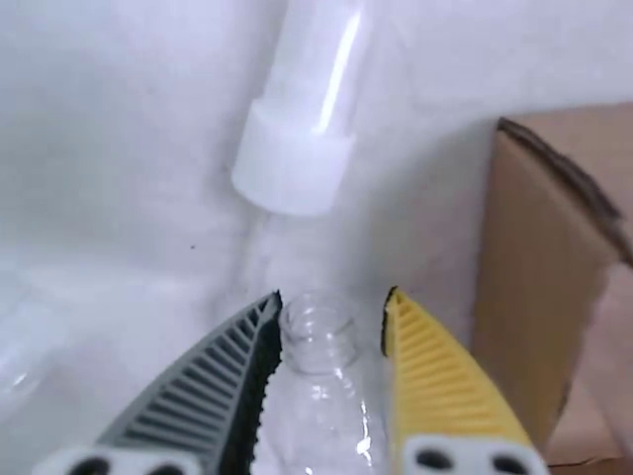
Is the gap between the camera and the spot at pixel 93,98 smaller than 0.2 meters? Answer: Yes.
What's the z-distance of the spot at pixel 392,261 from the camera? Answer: 0.12 meters.
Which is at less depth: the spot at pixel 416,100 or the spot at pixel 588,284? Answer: The spot at pixel 588,284.
